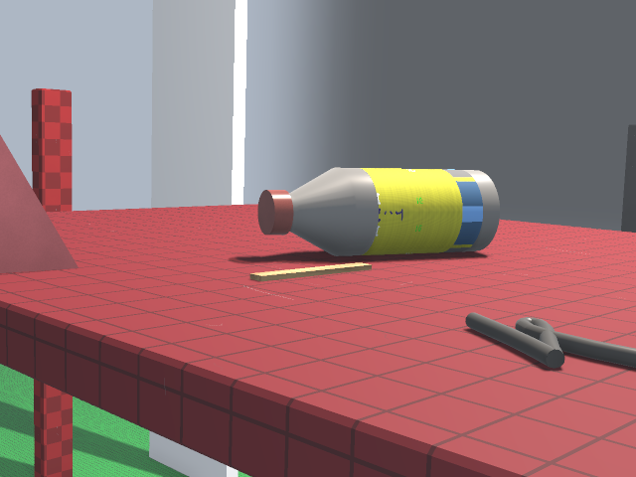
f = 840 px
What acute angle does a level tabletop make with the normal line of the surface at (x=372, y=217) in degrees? Around 2°
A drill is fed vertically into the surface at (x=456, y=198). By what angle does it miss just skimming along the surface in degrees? Around 22°
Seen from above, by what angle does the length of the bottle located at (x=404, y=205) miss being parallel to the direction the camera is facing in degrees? Around 64°
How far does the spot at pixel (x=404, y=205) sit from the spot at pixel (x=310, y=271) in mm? Around 109 millimetres
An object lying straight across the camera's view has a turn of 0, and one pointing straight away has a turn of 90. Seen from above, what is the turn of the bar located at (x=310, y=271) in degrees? Around 41°
